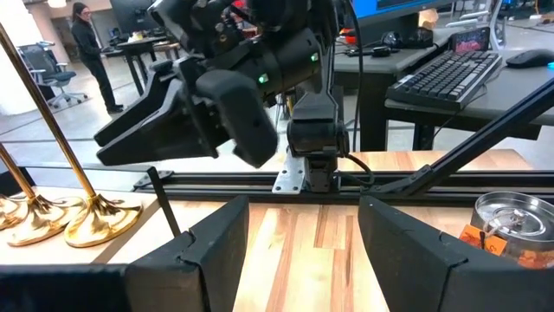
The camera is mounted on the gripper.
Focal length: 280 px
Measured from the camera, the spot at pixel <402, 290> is 7.6 cm away.
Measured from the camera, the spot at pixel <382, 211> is 8.9 cm away.
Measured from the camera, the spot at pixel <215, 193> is 51.7 cm away.
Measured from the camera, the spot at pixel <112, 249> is 23.9 cm away.
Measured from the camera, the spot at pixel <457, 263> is 5.9 cm away.
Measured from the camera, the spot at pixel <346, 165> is 55.5 cm away.
